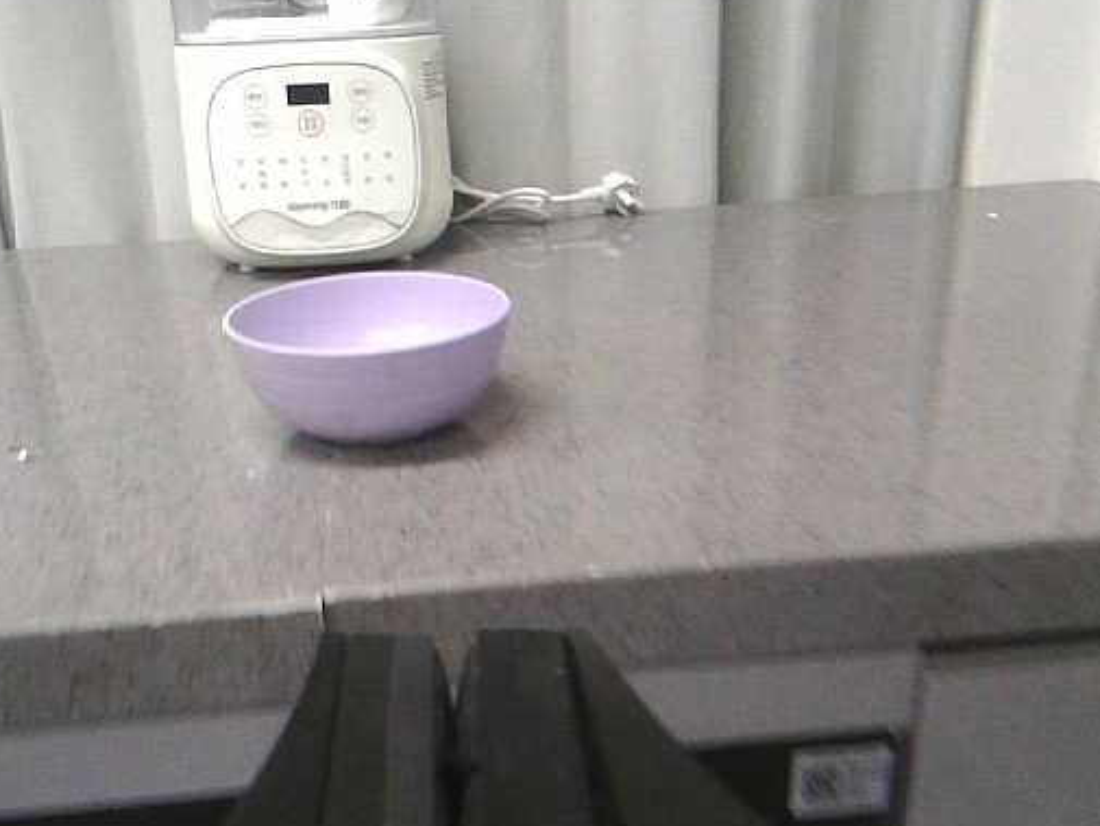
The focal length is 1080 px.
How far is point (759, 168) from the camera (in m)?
0.999
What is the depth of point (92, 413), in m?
0.562
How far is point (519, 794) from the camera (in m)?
0.088
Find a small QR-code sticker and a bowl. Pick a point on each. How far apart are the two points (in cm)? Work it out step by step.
Small QR-code sticker: at (837, 779), depth ≈ 43.6 cm
Bowl: at (358, 358), depth ≈ 44.1 cm
Offset in the image plane ≈ 25.7 cm
Depth offset = 44.1 - 43.6 = 0.5 cm
Straight-line distance = sqrt(offset in the image plane^2 + depth offset^2) = sqrt(25.7^2 + 0.5^2) = 25.7 cm
